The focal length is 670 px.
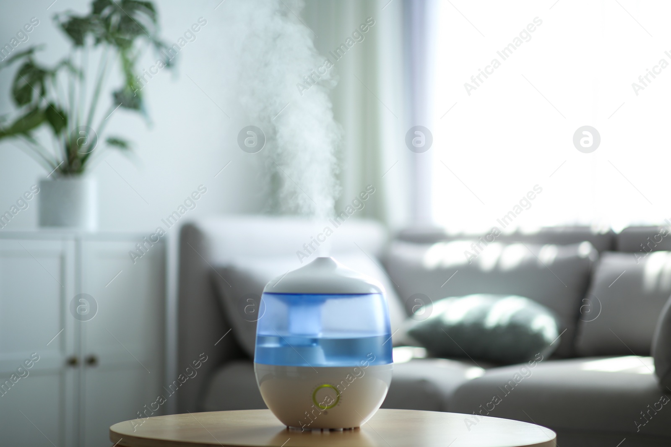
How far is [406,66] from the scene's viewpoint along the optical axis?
3.22m

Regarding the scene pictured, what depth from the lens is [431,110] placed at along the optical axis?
121 inches

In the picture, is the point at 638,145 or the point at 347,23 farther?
the point at 347,23

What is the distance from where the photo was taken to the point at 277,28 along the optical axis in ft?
7.55

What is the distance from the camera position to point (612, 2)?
2.54 metres

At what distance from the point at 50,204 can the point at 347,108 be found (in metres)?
1.54

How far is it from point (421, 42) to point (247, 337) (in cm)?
173

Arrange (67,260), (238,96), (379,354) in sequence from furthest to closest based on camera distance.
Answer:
(238,96) → (67,260) → (379,354)

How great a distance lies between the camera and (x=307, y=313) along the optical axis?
1.05m

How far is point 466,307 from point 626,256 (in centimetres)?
58

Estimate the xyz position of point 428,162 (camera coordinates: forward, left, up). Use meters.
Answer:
(3.06, -0.43, 0.28)

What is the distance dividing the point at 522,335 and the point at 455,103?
4.19 ft

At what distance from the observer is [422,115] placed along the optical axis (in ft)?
10.2

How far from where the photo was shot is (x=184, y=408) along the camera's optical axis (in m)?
2.27

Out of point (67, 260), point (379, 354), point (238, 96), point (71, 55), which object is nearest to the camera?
point (379, 354)

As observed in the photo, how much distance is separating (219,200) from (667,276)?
1.83 metres

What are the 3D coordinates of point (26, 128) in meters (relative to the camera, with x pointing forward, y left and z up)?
(2.14, 0.99, 0.30)

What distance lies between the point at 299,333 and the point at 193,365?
4.19ft

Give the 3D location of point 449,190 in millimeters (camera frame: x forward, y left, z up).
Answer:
(2992, -511, 148)

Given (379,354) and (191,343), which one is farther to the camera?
(191,343)

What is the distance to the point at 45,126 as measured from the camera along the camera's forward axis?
2.42m

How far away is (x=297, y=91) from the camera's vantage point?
2.72 meters
